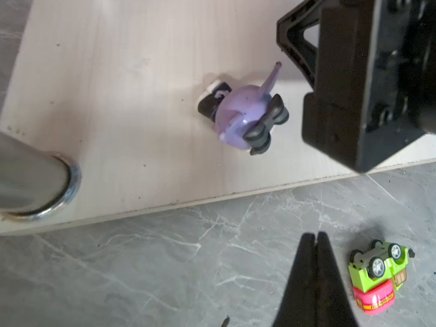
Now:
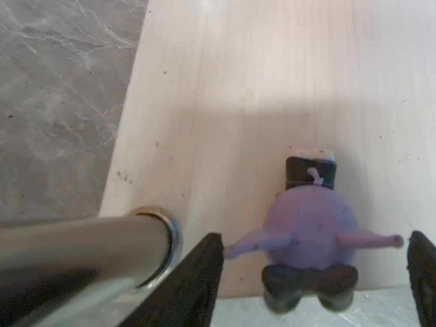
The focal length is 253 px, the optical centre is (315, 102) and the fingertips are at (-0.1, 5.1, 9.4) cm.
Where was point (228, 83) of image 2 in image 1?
[123, 53]
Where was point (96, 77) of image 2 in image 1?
out of view
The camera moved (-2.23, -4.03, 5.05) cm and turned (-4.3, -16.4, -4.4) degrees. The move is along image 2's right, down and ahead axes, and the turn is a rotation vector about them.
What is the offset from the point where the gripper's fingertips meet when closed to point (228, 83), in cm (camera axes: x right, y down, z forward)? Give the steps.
Same point in image 1: (123, 53)
Lens distortion: small
Corrected for the turn = (123, 53) rotated by (4.3, 16.4, 4.4) degrees = (221, 31)
Disparity in y = 31 - 83 = -52 px
Pixels from centre = 31 - 102 = -71 px
Depth = (focal length · move down - pixels from centre · move ahead) / disparity = (253 · (-4.03) - (-71) · 5.05) / (-52) = (-1019.59 - (-358.55)) / (-52) = -661.04 / (-52) = 12.7 cm
Right of the camera = (x - centre x) · depth / focal length = (228 - 315) · 12.7 / 253 = -4.4 cm
Down from the camera = (y - centre y) · depth / focal length = (83 - 102) · 12.7 / 253 = -1.0 cm
From the fingertips = (right, down, depth) - fingertips = (-4.4, -1.0, 12.7) - (-0.1, 5.1, 9.4) = (-4.3, -6.1, 3.3) cm
If I closed now, would that point be between the fingertips? no
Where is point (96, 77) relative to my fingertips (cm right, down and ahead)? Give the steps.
Same point in image 1: out of view, so can't triangulate
Depth by eye ≈ 19.6 cm
Right of the camera ≈ -16.9 cm
Down from the camera ≈ -1.7 cm
From the fingertips = (right, down, depth) - fingertips = (-16.9, -1.7, 19.6) - (-0.1, 5.1, 9.4) = (-16.8, -6.8, 10.2) cm
If I closed now, would that point be between the fingertips? no
